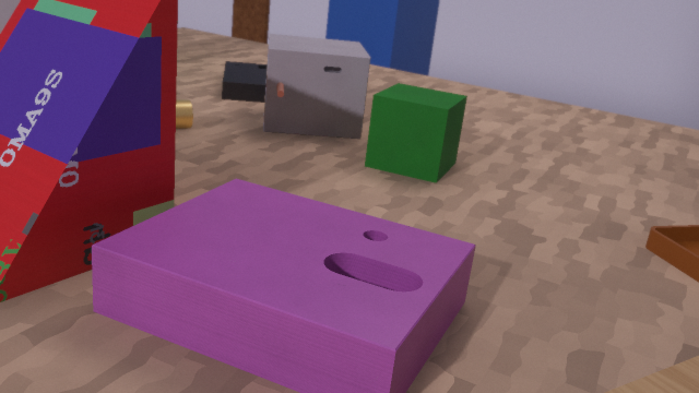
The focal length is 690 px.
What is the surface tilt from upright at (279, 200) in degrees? About 90 deg.
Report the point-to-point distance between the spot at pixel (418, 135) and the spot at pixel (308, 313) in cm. About 24 cm.
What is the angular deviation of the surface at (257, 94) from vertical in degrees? About 0 deg.
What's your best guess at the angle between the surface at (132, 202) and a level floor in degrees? About 90 deg.
